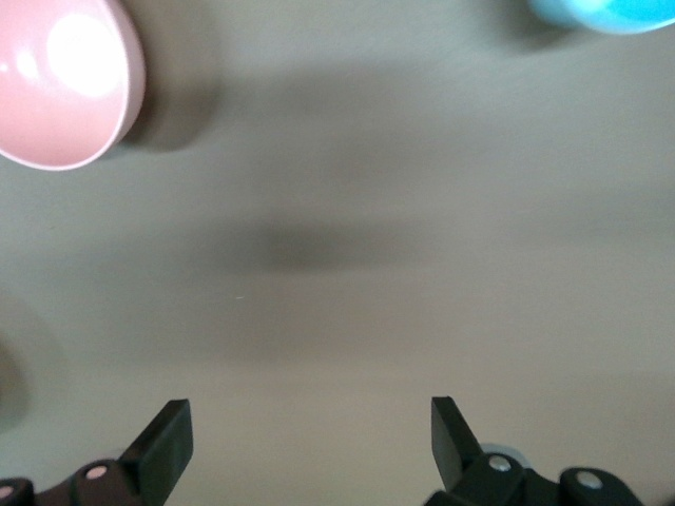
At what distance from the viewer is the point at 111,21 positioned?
249 mm

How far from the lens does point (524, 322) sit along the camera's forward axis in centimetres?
34.8

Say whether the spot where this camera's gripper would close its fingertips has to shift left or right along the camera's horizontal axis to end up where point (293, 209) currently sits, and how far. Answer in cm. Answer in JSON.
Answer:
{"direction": "left", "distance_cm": 2.7}

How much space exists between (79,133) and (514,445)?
0.48 m

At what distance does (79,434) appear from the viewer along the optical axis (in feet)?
1.59

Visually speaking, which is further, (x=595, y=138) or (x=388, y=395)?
(x=388, y=395)

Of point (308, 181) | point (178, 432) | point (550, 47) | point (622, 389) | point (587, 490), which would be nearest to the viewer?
point (587, 490)

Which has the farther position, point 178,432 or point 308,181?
point 308,181

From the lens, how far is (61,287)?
1.300 feet

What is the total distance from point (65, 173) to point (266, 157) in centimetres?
17.9

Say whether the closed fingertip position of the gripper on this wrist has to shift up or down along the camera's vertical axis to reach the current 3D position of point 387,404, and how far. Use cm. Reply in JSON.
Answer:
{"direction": "down", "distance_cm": 8.8}

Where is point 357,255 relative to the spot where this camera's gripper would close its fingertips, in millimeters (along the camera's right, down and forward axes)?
(25, -59, 178)

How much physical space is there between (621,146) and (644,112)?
24 millimetres

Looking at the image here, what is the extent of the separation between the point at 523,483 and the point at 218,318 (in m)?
0.33

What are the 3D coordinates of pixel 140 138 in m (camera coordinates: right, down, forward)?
(-0.160, -0.093, 0.324)

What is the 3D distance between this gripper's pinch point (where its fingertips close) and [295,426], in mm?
295

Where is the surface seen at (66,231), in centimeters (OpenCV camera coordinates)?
(-24.9, -2.1, 36.9)

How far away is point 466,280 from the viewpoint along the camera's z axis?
0.34 meters

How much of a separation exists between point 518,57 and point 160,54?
0.825 ft

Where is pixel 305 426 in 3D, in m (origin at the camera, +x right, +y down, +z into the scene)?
(-0.037, 0.181, 0.428)

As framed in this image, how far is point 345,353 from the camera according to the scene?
0.38 metres

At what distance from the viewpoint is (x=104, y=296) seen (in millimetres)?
394

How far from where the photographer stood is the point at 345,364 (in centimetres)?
38.8

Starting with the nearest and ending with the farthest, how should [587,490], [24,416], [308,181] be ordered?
[587,490]
[308,181]
[24,416]

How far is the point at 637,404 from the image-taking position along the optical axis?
36.7cm

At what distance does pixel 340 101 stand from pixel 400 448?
0.34 m

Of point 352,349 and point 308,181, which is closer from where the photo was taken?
point 308,181
